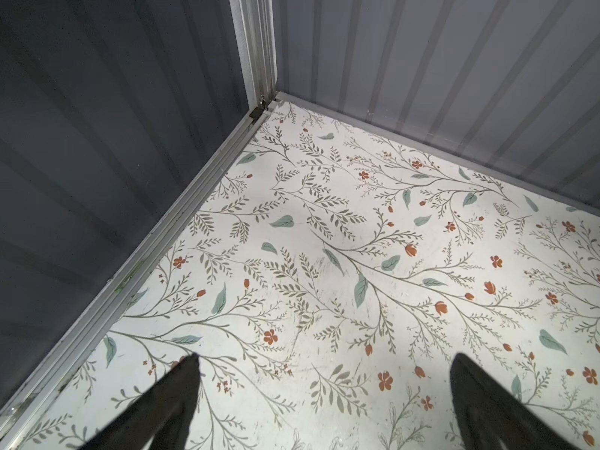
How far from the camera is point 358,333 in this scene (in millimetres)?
276

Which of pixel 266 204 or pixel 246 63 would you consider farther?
pixel 246 63

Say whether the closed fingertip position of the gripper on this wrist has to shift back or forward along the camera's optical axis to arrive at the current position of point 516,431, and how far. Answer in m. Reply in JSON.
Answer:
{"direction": "back", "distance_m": 0.036}

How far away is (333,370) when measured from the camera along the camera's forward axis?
260mm

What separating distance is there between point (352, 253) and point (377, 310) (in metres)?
0.071

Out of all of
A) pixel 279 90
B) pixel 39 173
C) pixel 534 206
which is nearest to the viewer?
pixel 39 173

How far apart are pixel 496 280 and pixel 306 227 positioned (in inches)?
10.02

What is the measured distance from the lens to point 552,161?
36.1cm

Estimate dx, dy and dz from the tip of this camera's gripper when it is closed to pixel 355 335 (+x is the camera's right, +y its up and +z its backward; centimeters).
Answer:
(5.4, -6.3, -18.2)

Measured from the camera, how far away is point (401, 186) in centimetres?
37.1

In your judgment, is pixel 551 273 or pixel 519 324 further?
pixel 551 273

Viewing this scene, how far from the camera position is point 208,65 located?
0.378m

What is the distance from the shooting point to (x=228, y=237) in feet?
1.088

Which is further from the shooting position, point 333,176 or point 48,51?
point 333,176

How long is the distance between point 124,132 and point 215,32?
0.188 m

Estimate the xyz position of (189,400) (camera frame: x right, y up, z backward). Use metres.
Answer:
(-0.038, -0.058, -0.093)

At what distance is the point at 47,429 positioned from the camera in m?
0.245

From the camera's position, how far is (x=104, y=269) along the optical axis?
1.132 ft

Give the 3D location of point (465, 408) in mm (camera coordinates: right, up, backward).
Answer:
(55, -56, -78)

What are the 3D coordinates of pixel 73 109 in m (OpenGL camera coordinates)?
(-0.203, 0.098, -0.250)

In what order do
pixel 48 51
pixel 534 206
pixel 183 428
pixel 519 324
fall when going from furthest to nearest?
pixel 534 206 → pixel 519 324 → pixel 48 51 → pixel 183 428

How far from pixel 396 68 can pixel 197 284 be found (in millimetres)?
397

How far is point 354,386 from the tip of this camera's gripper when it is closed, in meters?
0.196

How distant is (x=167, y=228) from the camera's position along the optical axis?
1.279 ft

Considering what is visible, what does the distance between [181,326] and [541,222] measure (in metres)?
0.499

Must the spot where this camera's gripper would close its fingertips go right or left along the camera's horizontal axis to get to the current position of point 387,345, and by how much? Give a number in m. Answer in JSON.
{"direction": "right", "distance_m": 0.089}

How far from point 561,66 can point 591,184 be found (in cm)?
20.5
